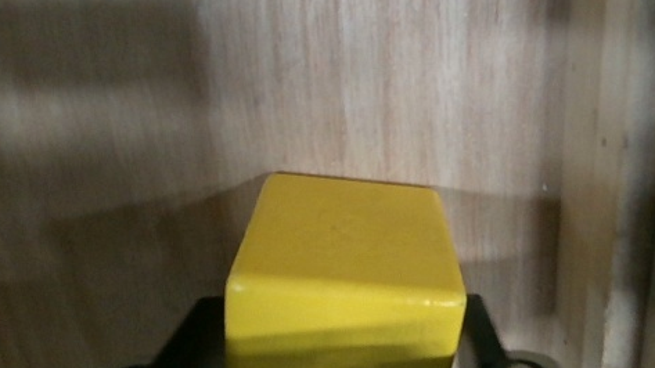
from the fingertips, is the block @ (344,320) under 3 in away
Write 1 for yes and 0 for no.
1

